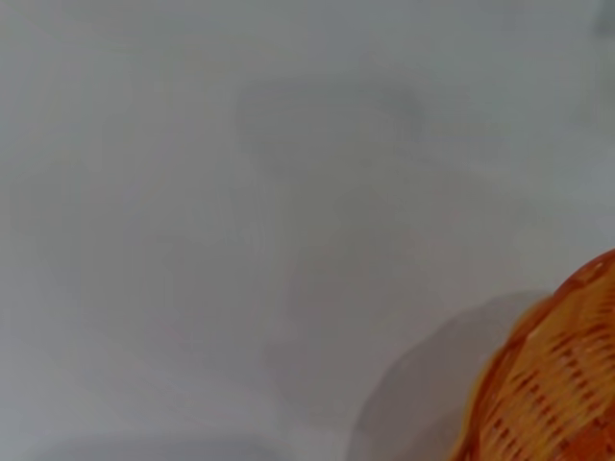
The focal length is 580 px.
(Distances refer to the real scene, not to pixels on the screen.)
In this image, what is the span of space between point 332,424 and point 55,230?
0.156 metres

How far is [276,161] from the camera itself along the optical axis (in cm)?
30.1

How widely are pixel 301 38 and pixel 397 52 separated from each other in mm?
55

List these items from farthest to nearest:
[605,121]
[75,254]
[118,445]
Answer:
1. [605,121]
2. [75,254]
3. [118,445]

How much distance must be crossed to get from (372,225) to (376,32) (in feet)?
0.412

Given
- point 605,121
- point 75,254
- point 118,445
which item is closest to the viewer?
point 118,445

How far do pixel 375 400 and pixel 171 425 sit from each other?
3.36 inches

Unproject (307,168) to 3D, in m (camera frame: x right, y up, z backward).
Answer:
(0.004, 0.033, -0.300)

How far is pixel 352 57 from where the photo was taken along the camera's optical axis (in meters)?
0.333

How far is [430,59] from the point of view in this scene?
33.5cm

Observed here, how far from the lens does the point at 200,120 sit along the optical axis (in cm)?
31.0

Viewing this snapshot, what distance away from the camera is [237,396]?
0.248m

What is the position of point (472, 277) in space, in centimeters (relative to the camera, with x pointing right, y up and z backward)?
(8.1, -2.1, -27.8)

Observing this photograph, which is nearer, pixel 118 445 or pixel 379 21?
pixel 118 445

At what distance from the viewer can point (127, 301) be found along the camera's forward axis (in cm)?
26.4

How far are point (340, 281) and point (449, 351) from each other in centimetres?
5.7

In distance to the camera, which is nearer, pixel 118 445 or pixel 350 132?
pixel 118 445

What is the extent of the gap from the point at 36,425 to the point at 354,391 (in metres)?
0.131

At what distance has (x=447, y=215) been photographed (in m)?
0.292

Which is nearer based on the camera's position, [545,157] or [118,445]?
[118,445]

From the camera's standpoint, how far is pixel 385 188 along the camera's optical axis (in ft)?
0.974

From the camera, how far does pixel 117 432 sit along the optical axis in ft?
0.785

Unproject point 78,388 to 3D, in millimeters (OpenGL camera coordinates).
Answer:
(-93, -65, -246)
